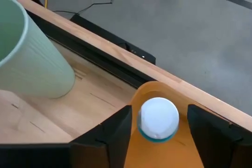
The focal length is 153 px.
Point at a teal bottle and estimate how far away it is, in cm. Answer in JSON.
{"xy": [158, 119], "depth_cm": 9.5}
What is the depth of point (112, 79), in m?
0.218
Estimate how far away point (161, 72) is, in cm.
21.6
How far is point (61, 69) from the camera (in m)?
0.182
